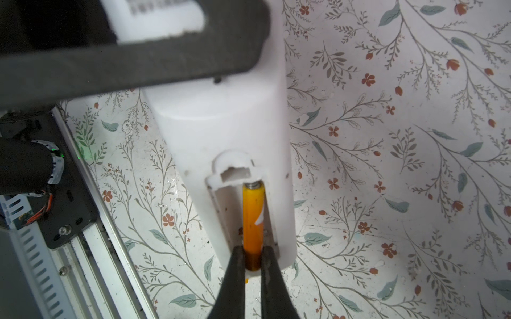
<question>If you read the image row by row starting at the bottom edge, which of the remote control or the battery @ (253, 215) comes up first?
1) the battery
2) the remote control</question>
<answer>1) the battery</answer>
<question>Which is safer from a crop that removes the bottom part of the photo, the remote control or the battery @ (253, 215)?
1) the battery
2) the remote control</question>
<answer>2) the remote control</answer>
